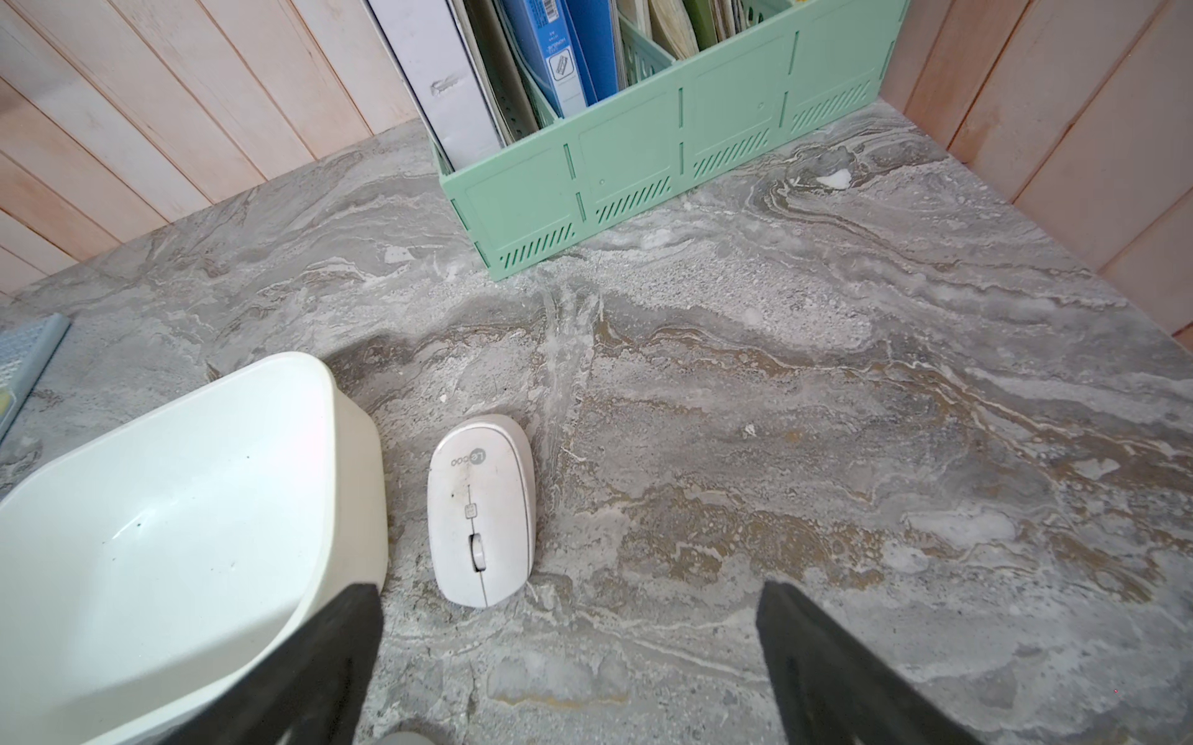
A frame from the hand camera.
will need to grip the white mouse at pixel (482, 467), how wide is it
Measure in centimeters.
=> approx. 6.0 centimeters
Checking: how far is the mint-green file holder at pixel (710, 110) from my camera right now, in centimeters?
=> approx. 28.4 centimeters
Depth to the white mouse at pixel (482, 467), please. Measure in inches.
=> approx. 9.1 inches
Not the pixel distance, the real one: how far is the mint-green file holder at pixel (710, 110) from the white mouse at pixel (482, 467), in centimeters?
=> approx. 26.4 centimeters
